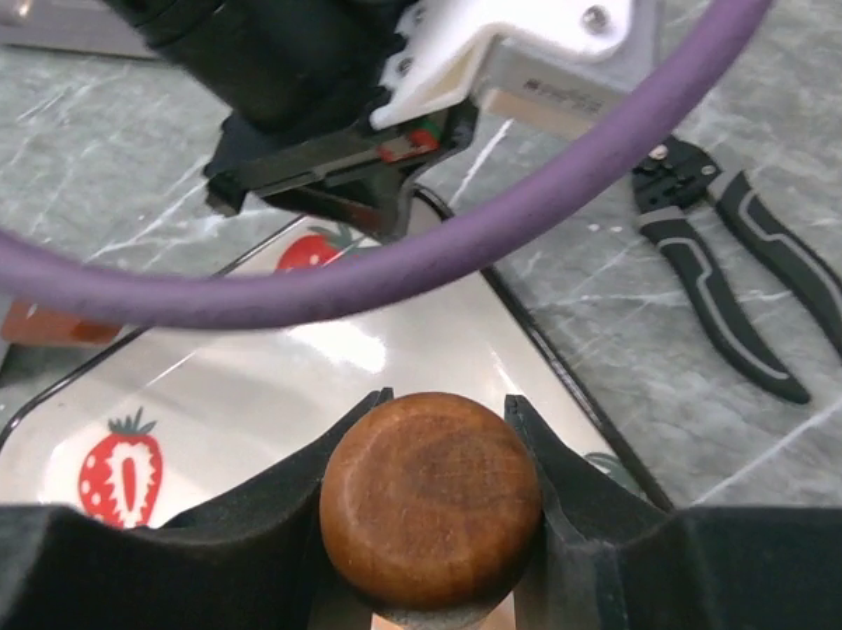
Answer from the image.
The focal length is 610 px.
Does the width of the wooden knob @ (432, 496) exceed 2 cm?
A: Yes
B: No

A

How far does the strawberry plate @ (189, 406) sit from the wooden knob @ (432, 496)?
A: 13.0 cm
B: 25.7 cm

B

